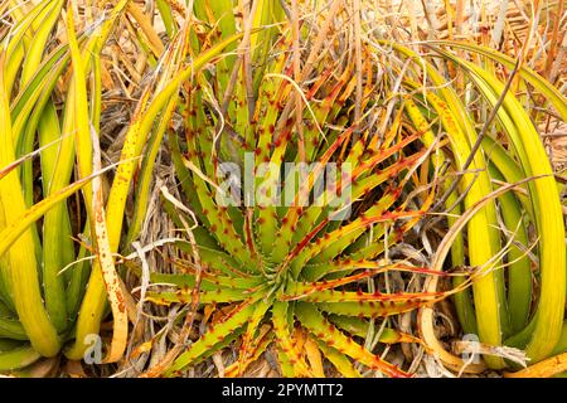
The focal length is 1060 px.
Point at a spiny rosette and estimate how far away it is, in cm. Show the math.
Position in the image: (294, 221)
Edges: (289, 32), (294, 374)
Apparent span = sqrt((294 - 289)**2 + (374 - 32)**2) = 342 px
Real span ~ 62.0 cm
Distance = focal length * real span / apparent span = 1060 * 62.0 / 342 = 192.2 cm
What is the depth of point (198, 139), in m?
1.980
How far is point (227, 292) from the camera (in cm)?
192.2
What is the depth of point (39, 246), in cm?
192.7
